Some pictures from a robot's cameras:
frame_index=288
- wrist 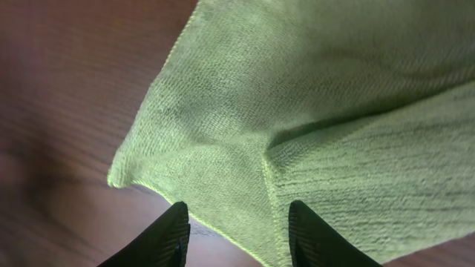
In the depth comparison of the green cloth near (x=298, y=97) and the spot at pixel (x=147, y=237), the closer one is the spot at pixel (x=147, y=237).
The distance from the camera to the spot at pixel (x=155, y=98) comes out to 15.0cm.
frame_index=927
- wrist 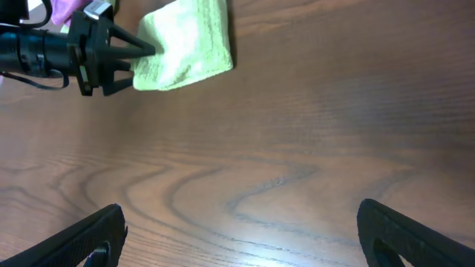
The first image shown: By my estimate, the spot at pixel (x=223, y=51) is 14.7cm from the camera.
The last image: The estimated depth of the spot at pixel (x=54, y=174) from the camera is 48.3cm.
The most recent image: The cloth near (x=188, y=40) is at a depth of 32.7cm.
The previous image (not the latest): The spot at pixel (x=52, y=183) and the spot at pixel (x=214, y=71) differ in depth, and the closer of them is the spot at pixel (x=214, y=71).
